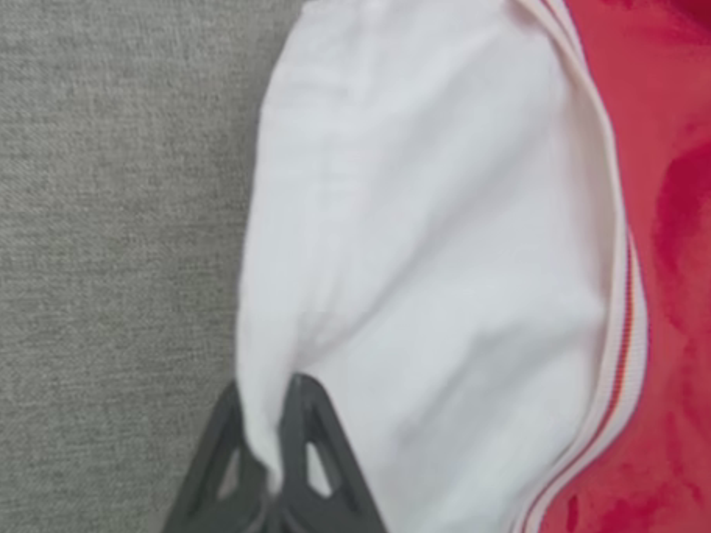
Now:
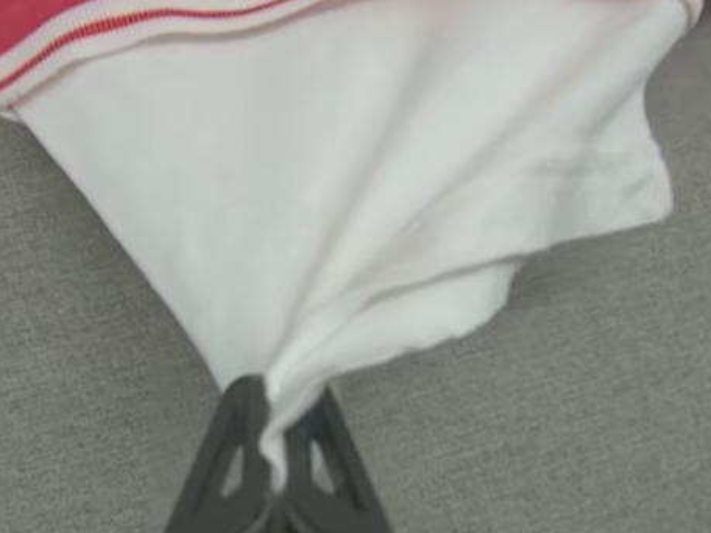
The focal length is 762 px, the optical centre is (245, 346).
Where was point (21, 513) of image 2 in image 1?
out of view
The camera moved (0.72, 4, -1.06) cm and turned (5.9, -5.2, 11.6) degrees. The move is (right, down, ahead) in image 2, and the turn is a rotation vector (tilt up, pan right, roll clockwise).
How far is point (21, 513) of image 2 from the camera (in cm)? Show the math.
Match in image 1: out of view, so can't triangulate
Estimated depth ≈ 15.4 cm
